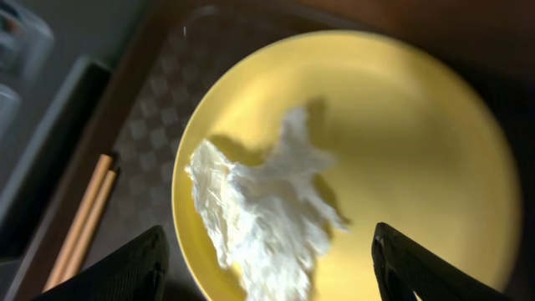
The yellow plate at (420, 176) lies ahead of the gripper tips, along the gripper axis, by 6.5 cm.
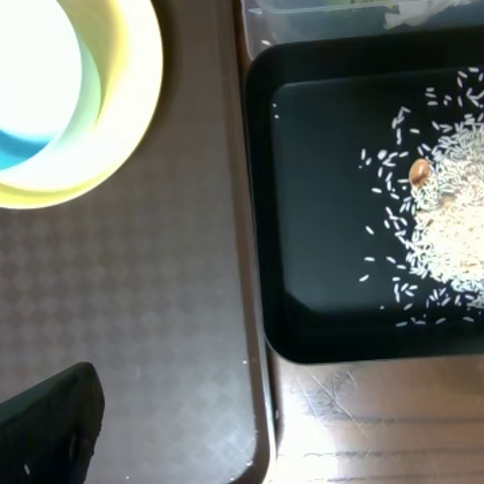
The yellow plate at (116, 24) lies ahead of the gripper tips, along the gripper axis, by 24.0 cm.
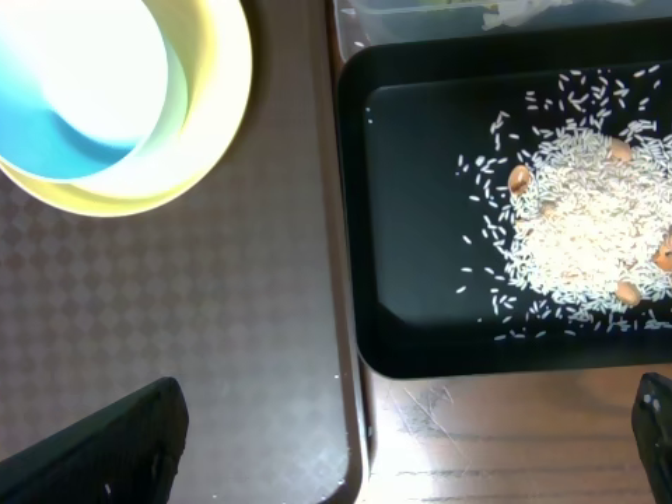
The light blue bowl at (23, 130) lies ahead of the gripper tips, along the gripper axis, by 20.7 cm.
